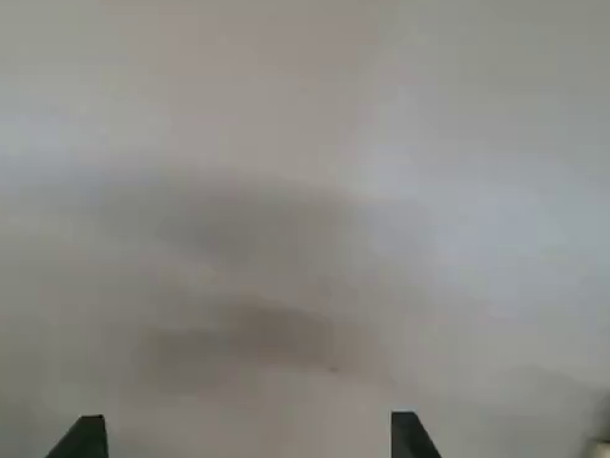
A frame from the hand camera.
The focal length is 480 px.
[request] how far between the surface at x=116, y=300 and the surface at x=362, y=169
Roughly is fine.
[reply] 17 cm
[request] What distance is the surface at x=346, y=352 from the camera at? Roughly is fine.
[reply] 28 cm
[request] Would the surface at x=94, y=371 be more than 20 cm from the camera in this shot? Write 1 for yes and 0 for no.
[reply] 1
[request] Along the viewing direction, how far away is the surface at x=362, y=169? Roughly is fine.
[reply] 27 cm
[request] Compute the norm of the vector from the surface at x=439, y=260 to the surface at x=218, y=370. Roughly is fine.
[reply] 14 cm
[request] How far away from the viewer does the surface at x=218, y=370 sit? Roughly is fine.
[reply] 28 cm
